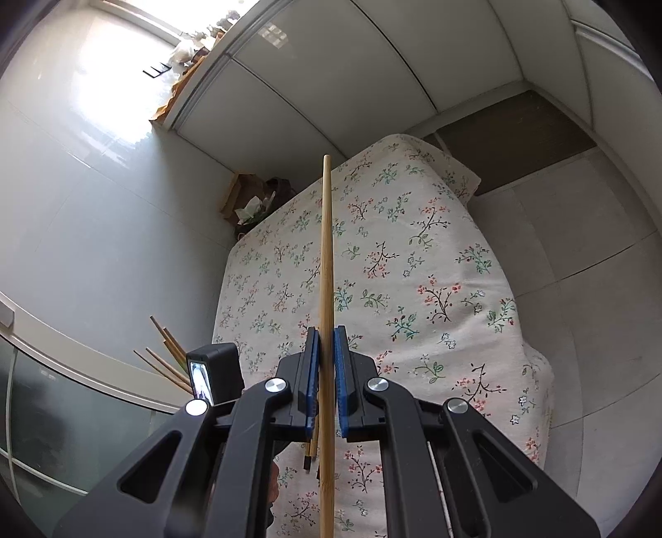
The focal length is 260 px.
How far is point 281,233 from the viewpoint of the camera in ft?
1.848

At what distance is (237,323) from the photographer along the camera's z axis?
0.535 metres

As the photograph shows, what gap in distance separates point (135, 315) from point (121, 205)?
1.135ft

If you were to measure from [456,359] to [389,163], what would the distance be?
339mm

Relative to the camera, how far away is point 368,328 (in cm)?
31.5

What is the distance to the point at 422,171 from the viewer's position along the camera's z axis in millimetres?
367

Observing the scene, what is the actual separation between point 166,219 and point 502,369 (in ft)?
2.956

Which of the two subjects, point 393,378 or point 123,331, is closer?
point 393,378

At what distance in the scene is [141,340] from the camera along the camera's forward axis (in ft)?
1.748

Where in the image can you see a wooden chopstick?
(326, 257)

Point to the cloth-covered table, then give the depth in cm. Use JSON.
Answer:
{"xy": [413, 289], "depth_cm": 29.4}

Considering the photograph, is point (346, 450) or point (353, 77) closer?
point (346, 450)

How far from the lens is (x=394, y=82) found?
2.110ft

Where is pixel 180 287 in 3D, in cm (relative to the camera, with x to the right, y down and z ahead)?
(-44.5, 4.3, 68.2)

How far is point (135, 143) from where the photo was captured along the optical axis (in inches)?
25.05

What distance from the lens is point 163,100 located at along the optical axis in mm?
760

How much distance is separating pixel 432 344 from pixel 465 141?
2.612 feet

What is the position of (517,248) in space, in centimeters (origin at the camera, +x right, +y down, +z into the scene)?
(45.4, -5.9, 48.1)

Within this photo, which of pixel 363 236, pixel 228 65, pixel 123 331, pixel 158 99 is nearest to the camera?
pixel 363 236
